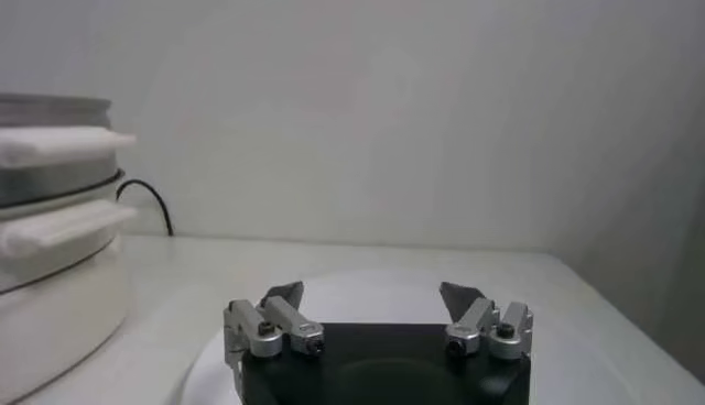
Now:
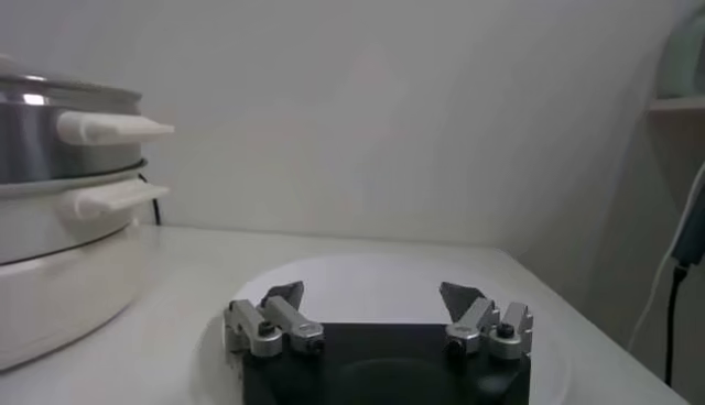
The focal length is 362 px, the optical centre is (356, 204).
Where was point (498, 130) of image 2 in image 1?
[544, 112]
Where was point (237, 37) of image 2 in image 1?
[236, 27]
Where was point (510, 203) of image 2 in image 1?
[562, 198]
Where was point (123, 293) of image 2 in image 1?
[97, 328]
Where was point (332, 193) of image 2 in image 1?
[349, 194]
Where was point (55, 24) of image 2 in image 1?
[55, 31]
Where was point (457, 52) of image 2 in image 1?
[490, 20]
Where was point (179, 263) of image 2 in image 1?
[179, 281]
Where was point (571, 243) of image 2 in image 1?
[641, 245]
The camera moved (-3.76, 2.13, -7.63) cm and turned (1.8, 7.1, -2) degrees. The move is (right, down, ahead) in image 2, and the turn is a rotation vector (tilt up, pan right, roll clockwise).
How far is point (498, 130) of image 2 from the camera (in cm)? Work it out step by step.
In image 1: (544, 112)
Lens distortion: small
Corrected for the turn = (544, 112) rotated by (-1.8, -7.1, 2) degrees = (492, 134)
Parallax in x = 492 - 498 = -6 px, too small to triangulate
Depth by eye ≈ 62.0 cm
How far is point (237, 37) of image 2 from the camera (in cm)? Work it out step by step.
In image 1: (236, 27)
Lens distortion: small
Corrected for the turn = (236, 27) rotated by (-1.8, -7.1, 2) degrees = (193, 28)
Parallax in x = 193 - 237 = -44 px
Pixels from centre = 193 - 356 = -163 px
Depth = (focal length * move right - pixels from centre * move ahead) / parallax = (362 * (-3.76) - (-163) * (-7.63)) / (-44) = (-1361.12 - 1243.69) / (-44) = -2604.81 / (-44) = 59.2 cm
